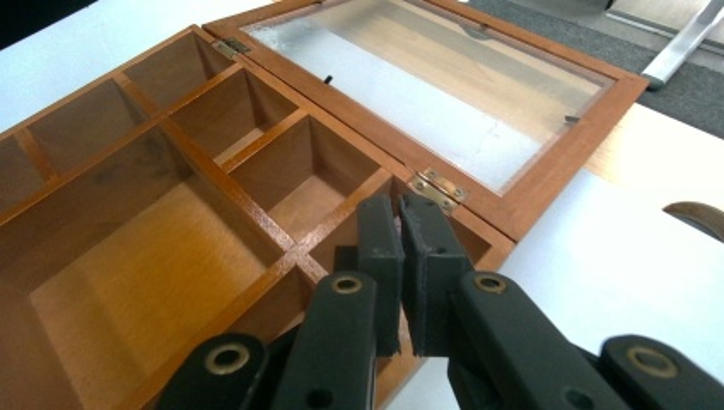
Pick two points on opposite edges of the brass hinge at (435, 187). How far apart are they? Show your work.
Actual size: about 2.5 cm
Edge pixels: (415, 174), (458, 203)
Apparent size = sqrt((458 - 415)^2 + (203 - 174)^2) = 52 px
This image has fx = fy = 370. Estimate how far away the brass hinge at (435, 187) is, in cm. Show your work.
Distance from the camera = focal length * actual size / apparent size = 370 * 2.5 / 52 = 17.8 cm
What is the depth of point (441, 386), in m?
0.18
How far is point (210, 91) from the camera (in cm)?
22.8
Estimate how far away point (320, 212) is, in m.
0.23
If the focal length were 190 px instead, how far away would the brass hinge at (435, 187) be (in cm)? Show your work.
Distance from the camera = focal length * actual size / apparent size = 190 * 2.5 / 52 = 9.1 cm
